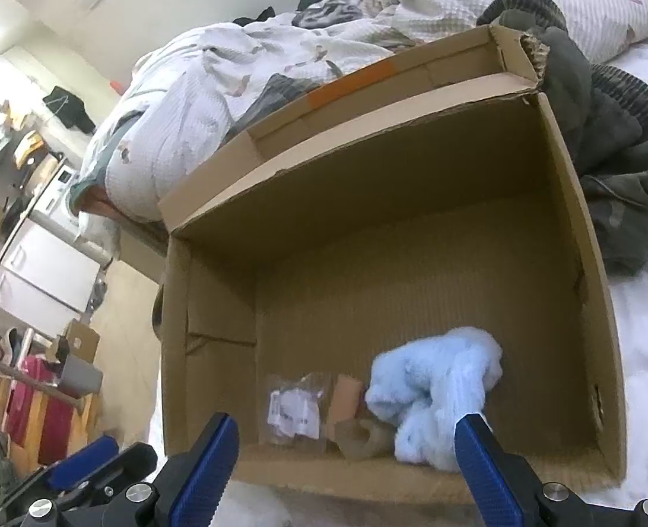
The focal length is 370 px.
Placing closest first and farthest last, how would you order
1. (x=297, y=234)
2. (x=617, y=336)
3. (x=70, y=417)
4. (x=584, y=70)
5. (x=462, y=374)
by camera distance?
1. (x=617, y=336)
2. (x=462, y=374)
3. (x=584, y=70)
4. (x=297, y=234)
5. (x=70, y=417)

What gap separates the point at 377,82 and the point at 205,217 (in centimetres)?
21.2

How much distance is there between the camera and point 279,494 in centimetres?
24.8

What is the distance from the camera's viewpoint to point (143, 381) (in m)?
1.360

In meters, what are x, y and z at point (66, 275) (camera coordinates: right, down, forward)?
(-1.900, 0.000, 2.216)

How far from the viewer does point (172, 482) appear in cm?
7.3

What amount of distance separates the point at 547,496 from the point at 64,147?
3.432 metres

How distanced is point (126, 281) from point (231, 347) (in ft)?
7.122

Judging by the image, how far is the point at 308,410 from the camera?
0.267 meters

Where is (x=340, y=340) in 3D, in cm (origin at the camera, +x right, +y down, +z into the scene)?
(1.3, 6.0, 28.1)

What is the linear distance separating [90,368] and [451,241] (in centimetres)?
195.6

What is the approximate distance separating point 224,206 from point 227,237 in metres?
0.050

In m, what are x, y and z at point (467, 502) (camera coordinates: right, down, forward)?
(0.057, 0.094, 0.115)

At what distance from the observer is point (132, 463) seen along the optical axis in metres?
0.152

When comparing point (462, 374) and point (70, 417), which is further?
point (70, 417)

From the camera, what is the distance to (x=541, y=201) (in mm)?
221

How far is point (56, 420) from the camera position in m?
1.187

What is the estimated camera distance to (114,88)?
1.472m

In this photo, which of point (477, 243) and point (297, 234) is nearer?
point (477, 243)

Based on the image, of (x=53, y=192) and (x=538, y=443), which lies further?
(x=53, y=192)

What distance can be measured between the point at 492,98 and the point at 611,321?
0.117 meters

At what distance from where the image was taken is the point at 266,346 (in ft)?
1.068

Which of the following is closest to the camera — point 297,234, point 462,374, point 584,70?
point 462,374
